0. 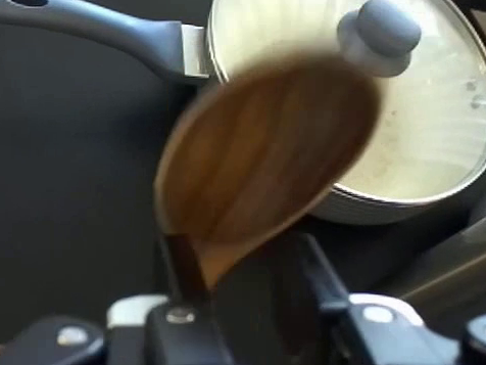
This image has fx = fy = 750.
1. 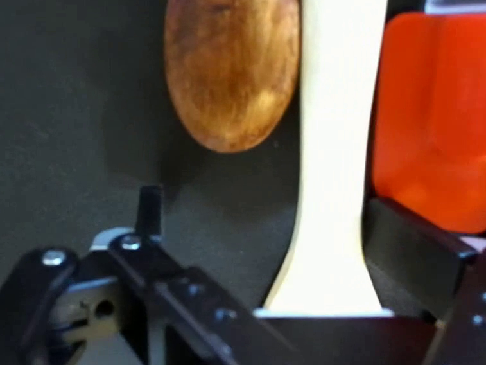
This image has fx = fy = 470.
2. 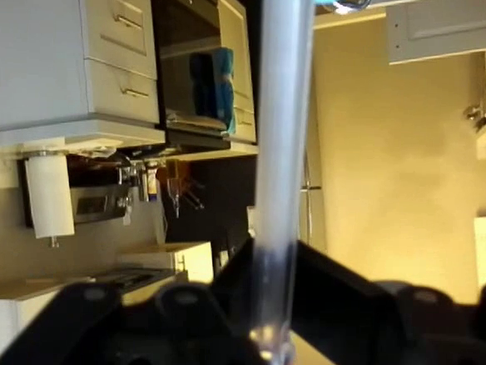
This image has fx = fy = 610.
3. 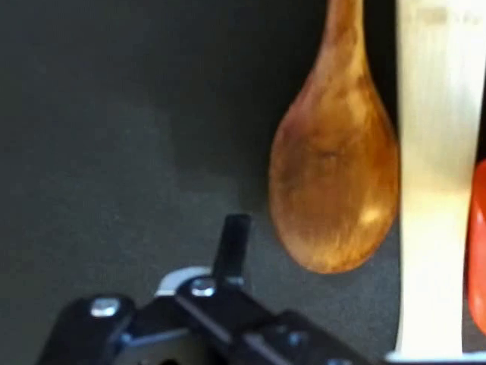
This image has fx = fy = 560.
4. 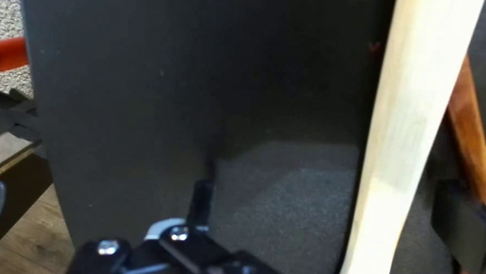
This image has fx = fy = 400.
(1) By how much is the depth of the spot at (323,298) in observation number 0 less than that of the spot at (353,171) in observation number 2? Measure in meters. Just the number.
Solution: 4.071
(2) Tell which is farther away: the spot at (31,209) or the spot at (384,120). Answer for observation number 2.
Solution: spot at (384,120)
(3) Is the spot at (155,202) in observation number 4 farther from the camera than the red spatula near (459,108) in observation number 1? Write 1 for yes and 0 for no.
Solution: 1
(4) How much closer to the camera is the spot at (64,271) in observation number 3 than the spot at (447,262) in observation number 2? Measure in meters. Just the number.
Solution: 3.861
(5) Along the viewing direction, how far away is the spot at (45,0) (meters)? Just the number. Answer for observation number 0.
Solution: 0.528
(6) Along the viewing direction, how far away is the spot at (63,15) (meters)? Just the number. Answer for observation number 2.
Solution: 1.785
